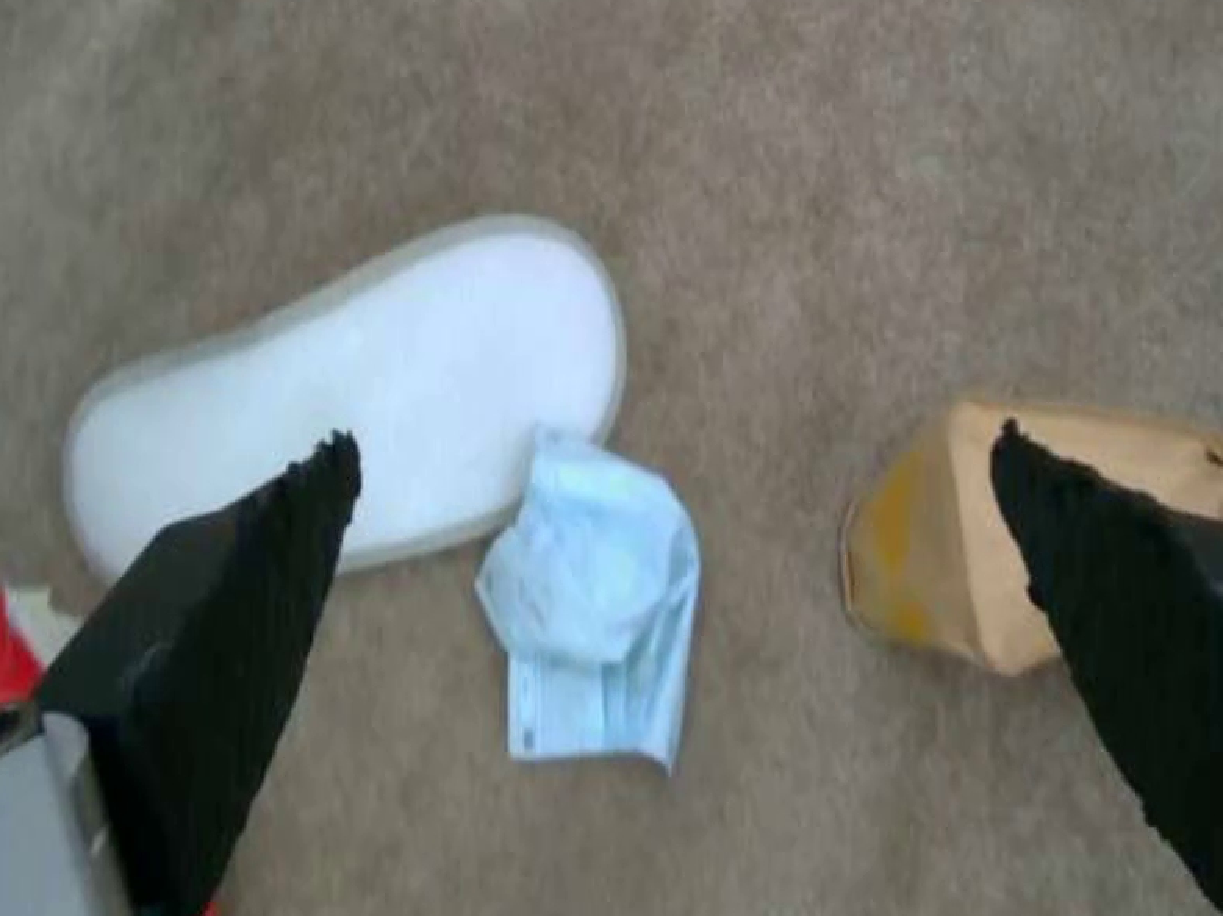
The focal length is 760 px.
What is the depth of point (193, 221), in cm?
42.4
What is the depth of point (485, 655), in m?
0.355
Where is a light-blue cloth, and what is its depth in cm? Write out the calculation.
Location: (599, 593)
Opposite edges: (476, 589), (695, 616)
Apparent size = sqrt((695 - 476)^2 + (616 - 589)^2) = 221 px
True size ≈ 10.2 cm
Distance = focal length * true size / apparent size = 760 * 10.2 / 221 = 35.1 cm
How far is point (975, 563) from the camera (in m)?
0.309
